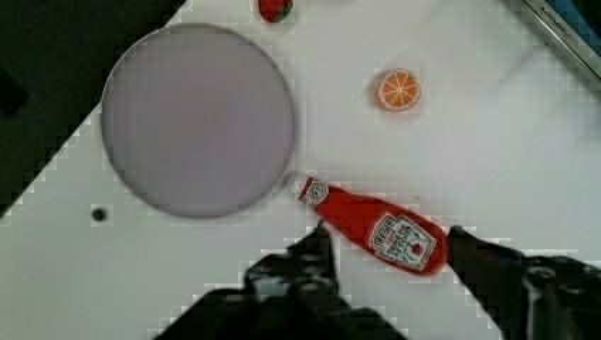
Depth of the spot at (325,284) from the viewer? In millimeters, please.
113
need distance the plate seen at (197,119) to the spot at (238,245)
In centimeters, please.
17.2
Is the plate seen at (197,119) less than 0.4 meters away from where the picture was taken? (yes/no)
No
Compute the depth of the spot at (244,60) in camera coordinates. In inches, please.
22.1
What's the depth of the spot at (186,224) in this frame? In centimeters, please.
57.2
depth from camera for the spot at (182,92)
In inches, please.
21.7
